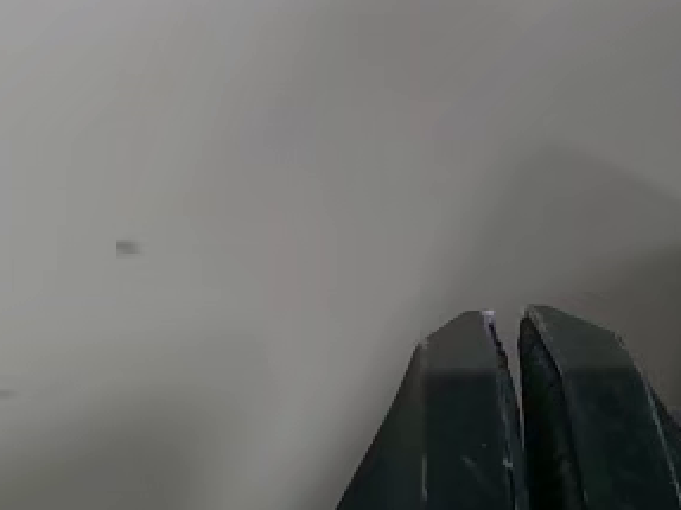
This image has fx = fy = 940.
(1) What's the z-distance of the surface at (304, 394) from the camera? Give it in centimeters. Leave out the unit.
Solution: 12
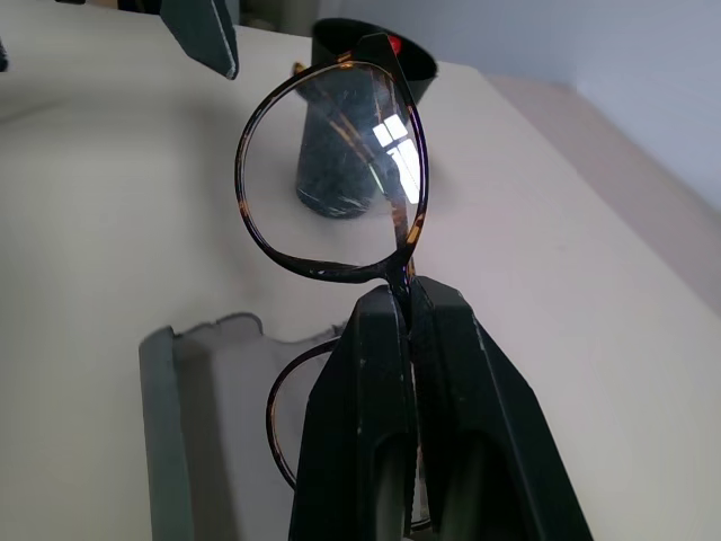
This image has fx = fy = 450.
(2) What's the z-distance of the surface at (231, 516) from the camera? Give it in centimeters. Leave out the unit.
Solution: 18
